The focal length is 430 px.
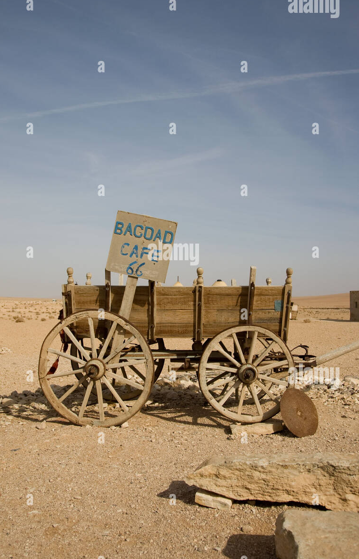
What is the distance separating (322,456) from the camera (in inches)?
155

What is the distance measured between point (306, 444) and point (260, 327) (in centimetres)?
162

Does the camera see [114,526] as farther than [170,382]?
No

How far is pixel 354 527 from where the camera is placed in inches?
119

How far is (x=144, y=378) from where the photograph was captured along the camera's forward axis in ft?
21.9

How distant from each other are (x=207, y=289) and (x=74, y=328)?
2.10 meters

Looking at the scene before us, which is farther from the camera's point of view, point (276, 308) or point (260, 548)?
point (276, 308)

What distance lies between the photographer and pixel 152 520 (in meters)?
3.77

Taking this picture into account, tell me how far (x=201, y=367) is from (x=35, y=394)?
13.1ft

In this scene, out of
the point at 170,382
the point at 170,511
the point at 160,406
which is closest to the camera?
the point at 170,511

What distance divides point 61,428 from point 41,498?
1915mm

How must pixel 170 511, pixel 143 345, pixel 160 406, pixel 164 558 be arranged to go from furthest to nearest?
pixel 160 406
pixel 143 345
pixel 170 511
pixel 164 558

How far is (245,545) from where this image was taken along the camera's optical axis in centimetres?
340

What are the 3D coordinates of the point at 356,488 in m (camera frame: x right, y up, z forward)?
(1.50, -1.78, 3.71)

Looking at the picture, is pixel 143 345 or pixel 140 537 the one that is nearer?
pixel 140 537

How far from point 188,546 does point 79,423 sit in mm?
2987

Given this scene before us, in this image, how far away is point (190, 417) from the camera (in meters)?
6.71

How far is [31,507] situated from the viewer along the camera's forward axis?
13.0ft

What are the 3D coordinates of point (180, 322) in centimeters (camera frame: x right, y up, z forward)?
(1, -65, 641)

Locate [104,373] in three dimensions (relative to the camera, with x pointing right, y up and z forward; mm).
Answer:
(-1045, -1304, 6006)

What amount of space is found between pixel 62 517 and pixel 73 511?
0.13 meters

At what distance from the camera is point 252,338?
20.8 ft

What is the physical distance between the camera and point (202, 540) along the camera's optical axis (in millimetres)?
3476
